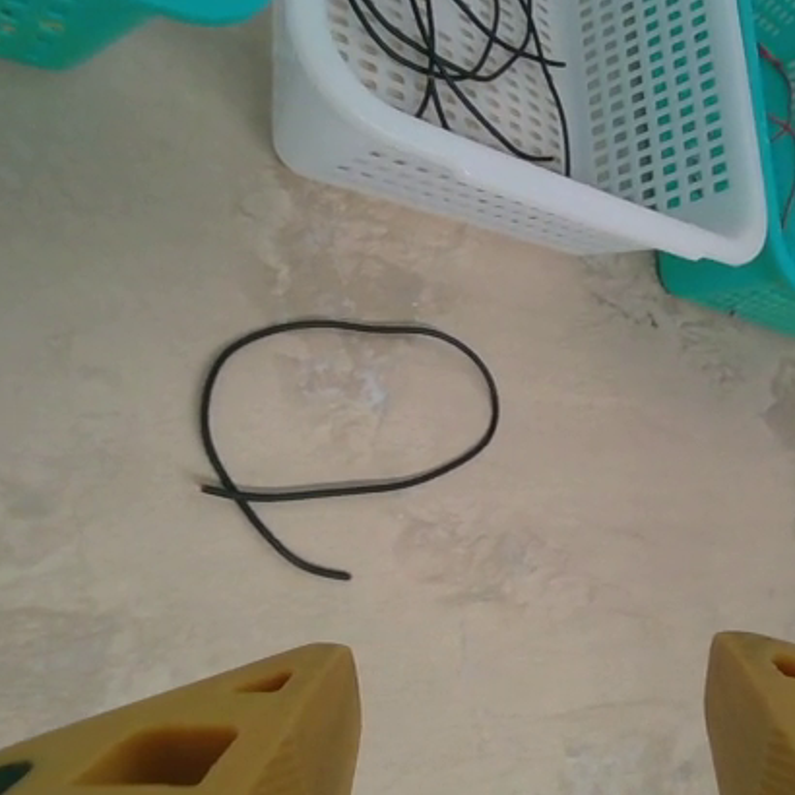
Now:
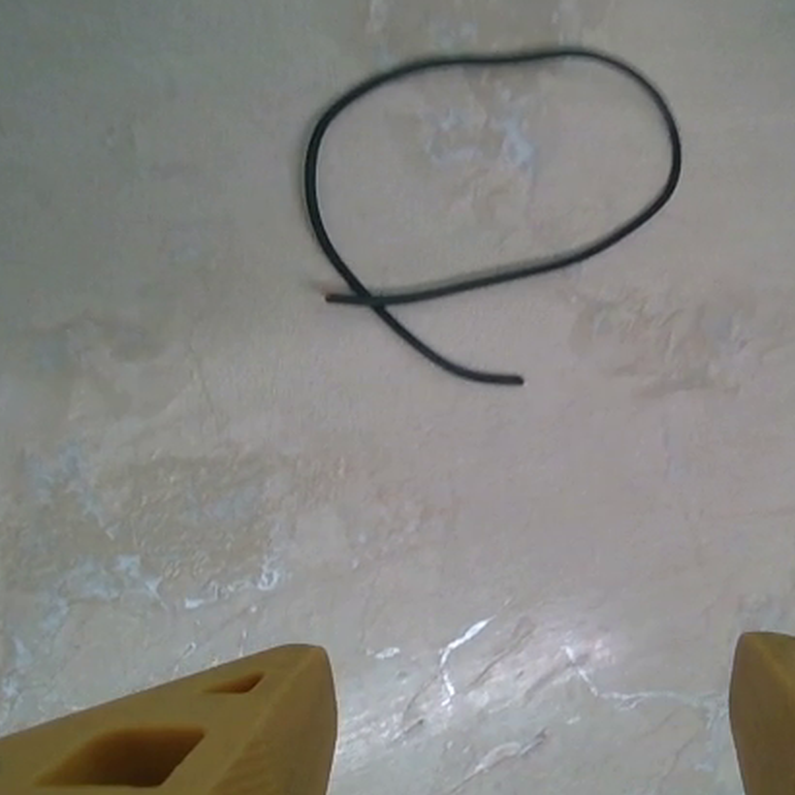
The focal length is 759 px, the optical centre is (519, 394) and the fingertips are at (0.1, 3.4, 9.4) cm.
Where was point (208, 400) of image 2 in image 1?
[81, 560]
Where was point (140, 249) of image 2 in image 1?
[55, 428]
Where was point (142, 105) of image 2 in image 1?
[86, 321]
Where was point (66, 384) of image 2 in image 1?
out of view
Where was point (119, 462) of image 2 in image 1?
out of view
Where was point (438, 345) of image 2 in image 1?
[285, 538]
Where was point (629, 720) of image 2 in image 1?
out of view
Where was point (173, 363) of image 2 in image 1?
[58, 525]
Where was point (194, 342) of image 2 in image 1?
[80, 509]
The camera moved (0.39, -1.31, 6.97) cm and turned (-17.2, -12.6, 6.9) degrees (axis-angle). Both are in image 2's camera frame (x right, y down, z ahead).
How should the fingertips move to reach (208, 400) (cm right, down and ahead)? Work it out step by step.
In image 1: (81, 560)
Lens distortion: small
Corrected for the turn = (81, 560) rotated by (17.2, 12.6, -6.9) degrees = (297, 361)
Shift in x = 297 - 208 = 89 px
Pixels from centre = 297 - 519 = -222 px
Depth = (focal length * move right - pixels from centre * move ahead) / shift = (759 * 0.39 - (-222) * 6.97) / 89 = (296.01 - (-1547.34)) / 89 = 1843.35 / 89 = 20.7 cm
Right of the camera = (x - centre x) * depth / focal length = (208 - 519) * 20.7 / 759 = -8.5 cm
Down from the camera = (y - centre y) * depth / focal length = (400 - 394) * 20.7 / 759 = 0.2 cm
From the fingertips = (right, down, depth) - fingertips = (-8.5, 0.2, 20.7) - (0.1, 3.4, 9.4) = (-8.6, -3.2, 11.3) cm
Between the fingers? no
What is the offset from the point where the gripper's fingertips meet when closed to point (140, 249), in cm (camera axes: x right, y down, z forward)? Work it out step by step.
In image 1: (55, 428)
Lens distortion: small
Corrected for the turn = (55, 428) rotated by (17.2, 12.6, -6.9) degrees = (247, 246)
Shift in x = 247 - 140 = 107 px
Pixels from centre = 247 - 519 = -272 px
Depth = (focal length * move right - pixels from centre * move ahead) / shift = (759 * 0.39 - (-272) * 6.97) / 107 = (296.01 - (-1895.84)) / 107 = 2191.85 / 107 = 20.5 cm
Right of the camera = (x - centre x) * depth / focal length = (140 - 519) * 20.5 / 759 = -10.2 cm
Down from the camera = (y - centre y) * depth / focal length = (249 - 394) * 20.5 / 759 = -3.9 cm
From the fingertips = (right, down, depth) - fingertips = (-10.2, -3.9, 20.5) - (0.1, 3.4, 9.4) = (-10.3, -7.3, 11.1) cm
Between the fingers? no
